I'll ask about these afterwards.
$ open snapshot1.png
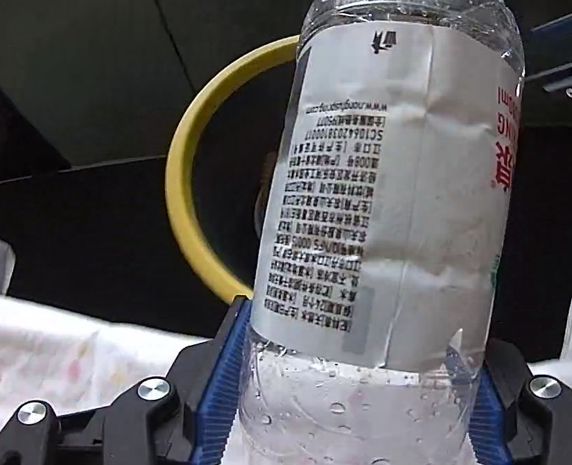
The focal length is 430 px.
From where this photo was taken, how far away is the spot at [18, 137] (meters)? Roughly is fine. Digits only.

0.85

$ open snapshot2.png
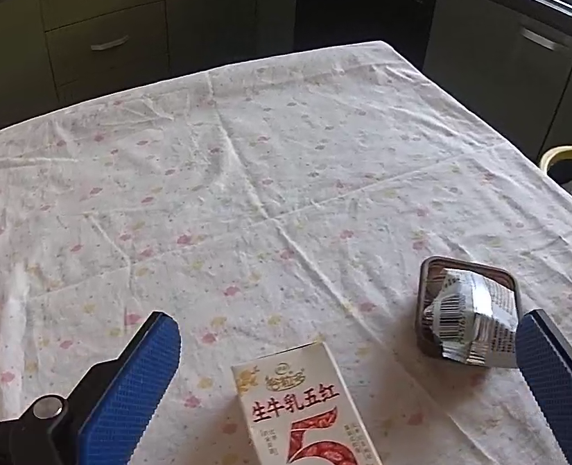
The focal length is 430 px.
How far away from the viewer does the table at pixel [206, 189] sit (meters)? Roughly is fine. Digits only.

0.35

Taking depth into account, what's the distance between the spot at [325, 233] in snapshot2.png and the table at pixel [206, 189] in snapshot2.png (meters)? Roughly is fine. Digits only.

0.11

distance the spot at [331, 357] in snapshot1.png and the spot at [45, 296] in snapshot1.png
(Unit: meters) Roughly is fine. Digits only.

1.06

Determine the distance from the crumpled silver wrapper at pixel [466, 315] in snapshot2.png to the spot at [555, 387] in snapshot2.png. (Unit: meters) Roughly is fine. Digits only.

0.13

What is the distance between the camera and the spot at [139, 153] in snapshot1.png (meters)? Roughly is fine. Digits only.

0.97

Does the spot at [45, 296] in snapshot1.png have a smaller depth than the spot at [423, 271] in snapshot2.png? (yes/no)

No

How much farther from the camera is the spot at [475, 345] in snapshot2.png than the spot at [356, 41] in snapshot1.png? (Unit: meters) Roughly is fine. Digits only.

0.12

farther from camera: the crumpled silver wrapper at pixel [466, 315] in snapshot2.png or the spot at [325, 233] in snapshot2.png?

spot at [325, 233] in snapshot2.png

